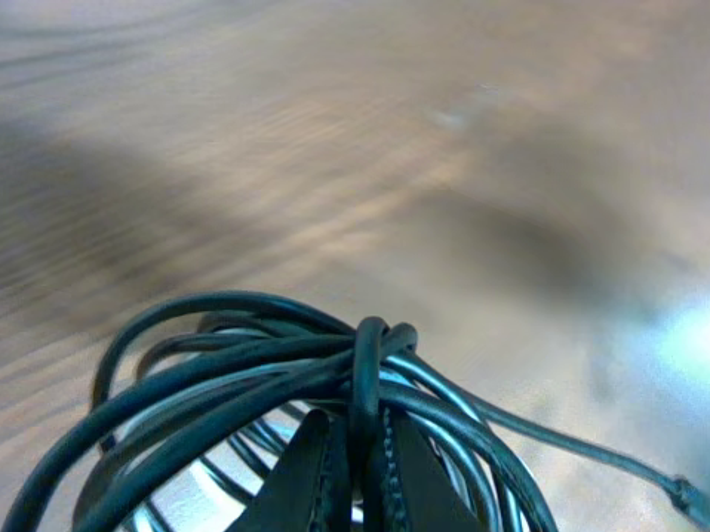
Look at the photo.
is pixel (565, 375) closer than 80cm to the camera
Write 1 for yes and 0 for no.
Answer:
1
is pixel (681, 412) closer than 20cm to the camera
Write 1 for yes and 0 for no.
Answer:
0
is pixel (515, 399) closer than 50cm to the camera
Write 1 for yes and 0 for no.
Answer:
1
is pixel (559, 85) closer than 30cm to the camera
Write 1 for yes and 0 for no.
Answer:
0
